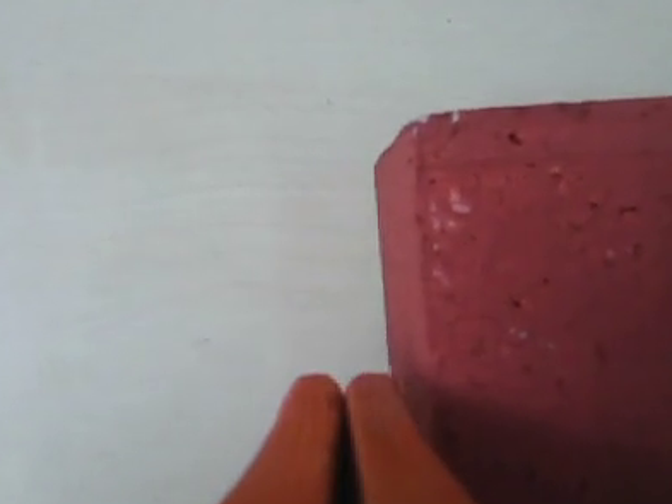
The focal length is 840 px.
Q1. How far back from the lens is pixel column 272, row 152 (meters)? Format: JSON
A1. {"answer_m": 0.171}

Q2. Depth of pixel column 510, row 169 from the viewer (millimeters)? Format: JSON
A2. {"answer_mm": 111}

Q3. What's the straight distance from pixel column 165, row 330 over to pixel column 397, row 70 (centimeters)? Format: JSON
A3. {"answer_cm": 7.1}

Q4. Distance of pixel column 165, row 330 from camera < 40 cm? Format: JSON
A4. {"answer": true}

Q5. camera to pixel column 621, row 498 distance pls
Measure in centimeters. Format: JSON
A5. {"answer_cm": 10.8}

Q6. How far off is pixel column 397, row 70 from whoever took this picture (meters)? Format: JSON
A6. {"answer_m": 0.175}

